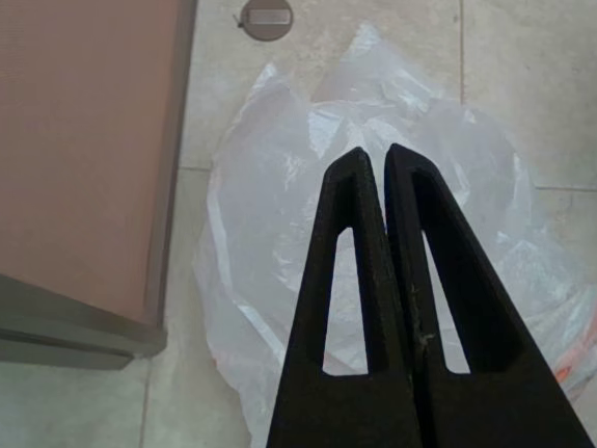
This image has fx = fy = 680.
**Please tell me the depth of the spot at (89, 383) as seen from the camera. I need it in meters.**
It's roughly 0.66 meters from the lens.

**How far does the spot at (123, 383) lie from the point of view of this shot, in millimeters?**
Close to 664 millimeters.

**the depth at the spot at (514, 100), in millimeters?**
758 millimeters from the camera.

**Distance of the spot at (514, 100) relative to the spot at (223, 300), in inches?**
Looks like 17 inches.

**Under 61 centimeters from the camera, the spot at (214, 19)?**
Nope.

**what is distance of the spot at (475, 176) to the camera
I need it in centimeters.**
64 centimeters, roughly.

